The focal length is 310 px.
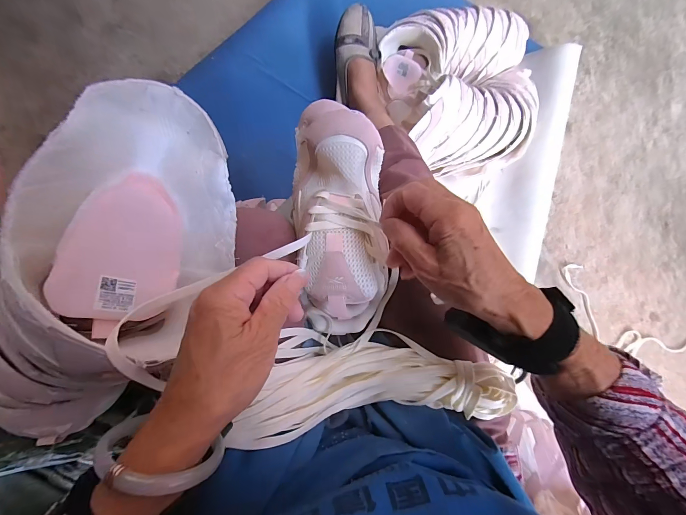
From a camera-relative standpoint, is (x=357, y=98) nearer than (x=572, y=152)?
Yes

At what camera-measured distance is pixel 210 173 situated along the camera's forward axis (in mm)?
258

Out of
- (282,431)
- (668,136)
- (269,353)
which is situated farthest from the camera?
(668,136)

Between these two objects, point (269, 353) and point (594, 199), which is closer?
point (269, 353)

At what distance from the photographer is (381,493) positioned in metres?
0.23

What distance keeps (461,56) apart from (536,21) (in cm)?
44.3

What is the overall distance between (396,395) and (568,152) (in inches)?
34.68

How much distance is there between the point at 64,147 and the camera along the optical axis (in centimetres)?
19.1

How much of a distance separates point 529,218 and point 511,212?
43mm

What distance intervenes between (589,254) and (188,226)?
974 millimetres

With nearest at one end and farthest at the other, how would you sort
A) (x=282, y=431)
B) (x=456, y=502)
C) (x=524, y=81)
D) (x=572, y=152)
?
(x=456, y=502)
(x=282, y=431)
(x=524, y=81)
(x=572, y=152)

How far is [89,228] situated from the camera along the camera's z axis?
8.85 inches

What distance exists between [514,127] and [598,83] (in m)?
0.54

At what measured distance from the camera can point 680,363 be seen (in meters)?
0.89

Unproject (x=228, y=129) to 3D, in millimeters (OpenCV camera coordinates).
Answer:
(-223, -248, 608)

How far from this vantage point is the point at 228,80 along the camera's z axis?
1.934ft

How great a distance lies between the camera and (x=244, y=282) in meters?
0.21

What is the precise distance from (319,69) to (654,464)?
2.498ft

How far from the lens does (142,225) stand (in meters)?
0.25

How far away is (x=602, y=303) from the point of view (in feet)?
2.74

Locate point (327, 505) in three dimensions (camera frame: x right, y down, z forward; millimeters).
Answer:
(-11, 177, 224)

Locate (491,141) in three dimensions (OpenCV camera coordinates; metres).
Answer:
(0.289, -0.226, 0.607)

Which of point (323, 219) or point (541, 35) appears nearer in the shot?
point (323, 219)
